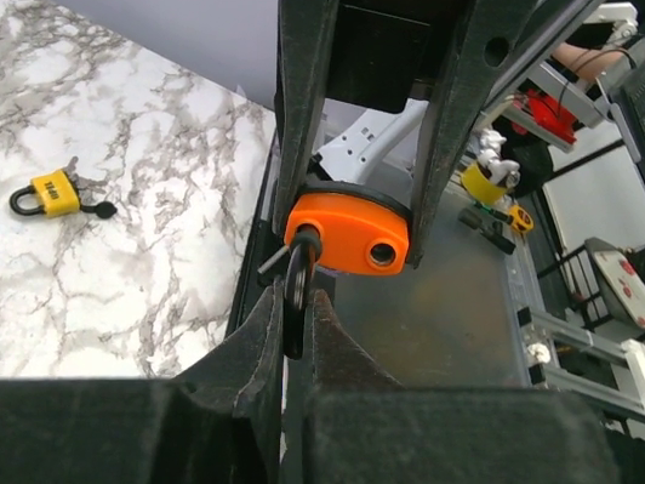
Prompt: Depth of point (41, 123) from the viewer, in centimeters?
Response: About 59.0 cm.

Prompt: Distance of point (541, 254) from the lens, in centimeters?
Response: About 267.6 cm.

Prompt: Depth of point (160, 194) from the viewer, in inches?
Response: About 24.5 in.

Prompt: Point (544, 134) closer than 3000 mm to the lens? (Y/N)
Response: Y.

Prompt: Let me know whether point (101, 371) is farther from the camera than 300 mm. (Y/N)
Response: Y.

